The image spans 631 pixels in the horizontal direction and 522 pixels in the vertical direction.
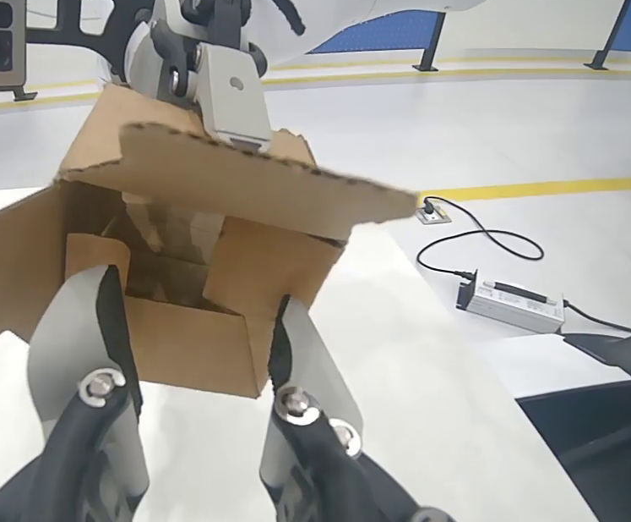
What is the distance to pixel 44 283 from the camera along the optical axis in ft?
0.324

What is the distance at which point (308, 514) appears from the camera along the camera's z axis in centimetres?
6.9

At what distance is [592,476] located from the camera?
66.0 cm

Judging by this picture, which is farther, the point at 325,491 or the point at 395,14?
the point at 395,14

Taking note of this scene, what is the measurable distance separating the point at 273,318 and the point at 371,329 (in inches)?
12.56

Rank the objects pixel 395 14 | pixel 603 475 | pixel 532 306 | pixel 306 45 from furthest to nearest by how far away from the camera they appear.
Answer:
pixel 395 14 > pixel 532 306 > pixel 603 475 > pixel 306 45

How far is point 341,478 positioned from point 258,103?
12.3 centimetres

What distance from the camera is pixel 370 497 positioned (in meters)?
0.068

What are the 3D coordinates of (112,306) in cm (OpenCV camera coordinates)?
(-5.3, 1.2, 9.8)

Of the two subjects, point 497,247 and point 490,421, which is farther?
point 497,247

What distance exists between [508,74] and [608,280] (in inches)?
87.70

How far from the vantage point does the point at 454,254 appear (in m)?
1.644

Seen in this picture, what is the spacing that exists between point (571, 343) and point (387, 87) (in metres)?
2.511

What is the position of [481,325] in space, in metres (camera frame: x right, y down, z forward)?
(0.493, 0.199, 1.373)

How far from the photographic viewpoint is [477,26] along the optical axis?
3334 mm

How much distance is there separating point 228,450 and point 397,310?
246 millimetres

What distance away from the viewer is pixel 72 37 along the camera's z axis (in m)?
0.204

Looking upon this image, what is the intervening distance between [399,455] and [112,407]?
30.7cm

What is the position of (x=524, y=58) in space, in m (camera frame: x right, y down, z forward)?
(1.530, -1.494, 3.568)

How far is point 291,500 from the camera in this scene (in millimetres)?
77

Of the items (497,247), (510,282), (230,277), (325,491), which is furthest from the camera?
(497,247)

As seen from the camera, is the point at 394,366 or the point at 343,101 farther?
the point at 343,101

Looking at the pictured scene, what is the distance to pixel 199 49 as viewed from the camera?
0.496ft
